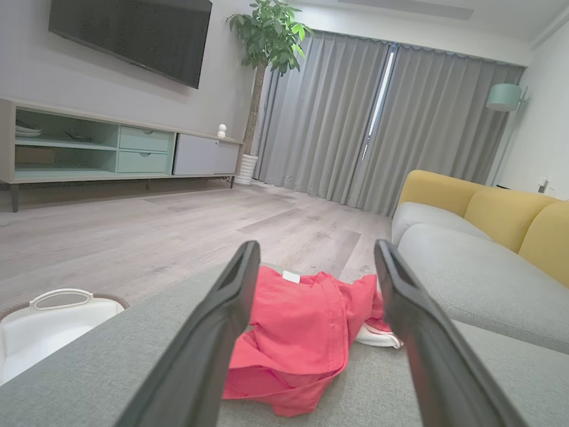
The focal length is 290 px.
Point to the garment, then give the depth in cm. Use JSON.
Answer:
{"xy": [300, 333], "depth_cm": 30.7}

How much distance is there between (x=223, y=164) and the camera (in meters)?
2.837

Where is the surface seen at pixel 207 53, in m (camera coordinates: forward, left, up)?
(2.759, 0.689, 1.453)

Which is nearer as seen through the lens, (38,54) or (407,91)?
(38,54)

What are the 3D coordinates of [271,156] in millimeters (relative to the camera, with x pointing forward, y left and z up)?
(4040, 161, 777)

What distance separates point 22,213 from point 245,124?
258.4 cm

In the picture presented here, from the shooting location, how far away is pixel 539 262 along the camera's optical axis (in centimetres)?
119.3

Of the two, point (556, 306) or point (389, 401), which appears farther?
point (556, 306)

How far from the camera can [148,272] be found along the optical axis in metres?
1.149

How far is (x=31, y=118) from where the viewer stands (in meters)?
1.634

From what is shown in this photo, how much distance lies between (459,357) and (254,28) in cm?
346.9

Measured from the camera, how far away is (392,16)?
3.281 metres

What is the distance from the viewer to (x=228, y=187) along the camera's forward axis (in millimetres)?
3165

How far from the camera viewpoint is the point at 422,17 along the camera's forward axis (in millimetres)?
3122

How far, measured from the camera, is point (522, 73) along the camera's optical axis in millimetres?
2941

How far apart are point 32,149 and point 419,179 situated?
2.838 metres

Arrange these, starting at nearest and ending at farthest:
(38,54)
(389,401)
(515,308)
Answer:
(389,401) < (515,308) < (38,54)

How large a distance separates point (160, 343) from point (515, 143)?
3443 millimetres
